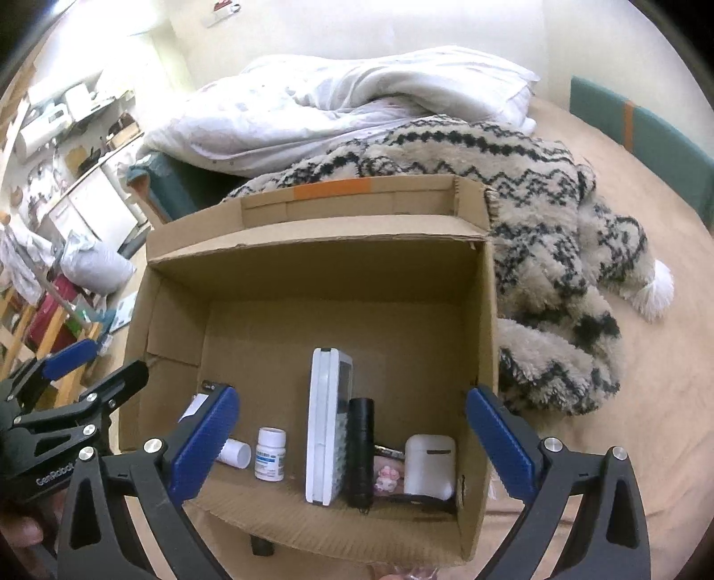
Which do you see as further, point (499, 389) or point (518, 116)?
point (518, 116)

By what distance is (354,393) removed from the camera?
22.9cm

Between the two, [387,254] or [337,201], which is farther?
[337,201]

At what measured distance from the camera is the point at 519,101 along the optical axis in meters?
0.549

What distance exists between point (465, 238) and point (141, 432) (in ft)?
1.014

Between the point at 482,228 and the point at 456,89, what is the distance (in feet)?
1.667

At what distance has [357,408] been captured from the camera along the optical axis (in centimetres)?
20.6

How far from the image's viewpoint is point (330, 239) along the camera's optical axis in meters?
0.158

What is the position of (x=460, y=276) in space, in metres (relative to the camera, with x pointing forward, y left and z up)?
(0.183, -0.074, 0.023)

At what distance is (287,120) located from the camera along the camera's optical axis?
44.0 centimetres

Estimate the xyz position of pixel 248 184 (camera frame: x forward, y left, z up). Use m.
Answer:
(0.411, 0.182, 0.216)

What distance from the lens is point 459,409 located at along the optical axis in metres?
0.203

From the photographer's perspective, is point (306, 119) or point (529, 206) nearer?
point (529, 206)

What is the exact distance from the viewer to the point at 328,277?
8.29 inches

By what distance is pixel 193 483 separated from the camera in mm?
62

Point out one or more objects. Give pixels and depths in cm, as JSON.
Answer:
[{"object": "patterned fluffy blanket", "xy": [549, 250], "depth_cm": 20.4}, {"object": "black cylinder", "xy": [360, 451], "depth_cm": 18.8}, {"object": "pink trinket", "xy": [386, 478], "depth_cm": 18.3}, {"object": "upright pill bottle", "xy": [270, 453], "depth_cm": 20.5}, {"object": "white earbud case", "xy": [429, 464], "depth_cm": 16.7}, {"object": "open cardboard box", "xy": [487, 312], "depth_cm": 13.3}]

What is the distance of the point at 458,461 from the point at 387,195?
286 mm

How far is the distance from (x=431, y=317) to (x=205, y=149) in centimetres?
49.8
